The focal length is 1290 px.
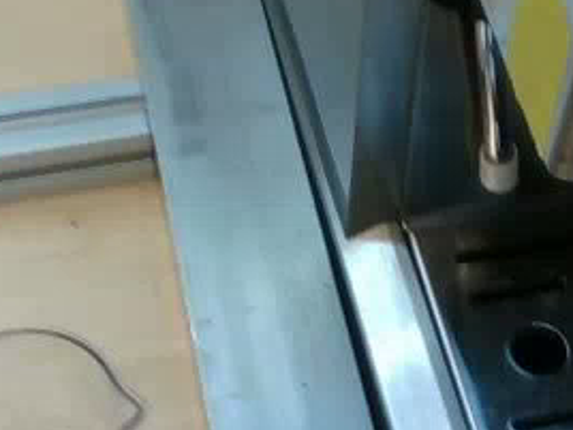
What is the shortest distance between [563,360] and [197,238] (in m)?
0.130

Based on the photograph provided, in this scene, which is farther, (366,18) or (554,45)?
(366,18)

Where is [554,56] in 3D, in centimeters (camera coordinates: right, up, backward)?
(4.6, 2.7, -22.4)

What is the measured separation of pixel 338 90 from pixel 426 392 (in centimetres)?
10.2

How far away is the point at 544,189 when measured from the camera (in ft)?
1.481

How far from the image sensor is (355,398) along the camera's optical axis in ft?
1.354

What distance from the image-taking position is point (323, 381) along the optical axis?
416mm

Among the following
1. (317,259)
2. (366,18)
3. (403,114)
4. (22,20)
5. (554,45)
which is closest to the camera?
(554,45)

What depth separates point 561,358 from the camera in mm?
417

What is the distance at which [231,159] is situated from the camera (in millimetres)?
465

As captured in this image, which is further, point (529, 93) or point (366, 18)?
point (366, 18)

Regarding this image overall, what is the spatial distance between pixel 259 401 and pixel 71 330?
103 mm

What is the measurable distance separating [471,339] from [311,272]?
6.0cm

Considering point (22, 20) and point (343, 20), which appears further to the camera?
point (22, 20)

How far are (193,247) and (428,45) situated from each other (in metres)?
0.115

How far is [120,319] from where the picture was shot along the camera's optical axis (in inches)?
19.19

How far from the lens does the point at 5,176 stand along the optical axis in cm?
50.6

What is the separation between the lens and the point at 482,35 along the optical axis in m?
0.373

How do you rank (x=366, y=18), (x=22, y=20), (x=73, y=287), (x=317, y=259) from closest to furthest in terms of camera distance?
(x=366, y=18)
(x=317, y=259)
(x=73, y=287)
(x=22, y=20)

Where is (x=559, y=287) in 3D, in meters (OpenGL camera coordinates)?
(0.092, -0.024, -0.432)

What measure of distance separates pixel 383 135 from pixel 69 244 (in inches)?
6.04

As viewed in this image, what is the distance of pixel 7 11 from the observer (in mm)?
572

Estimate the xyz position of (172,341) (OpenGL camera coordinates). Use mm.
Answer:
(-43, -47, -482)
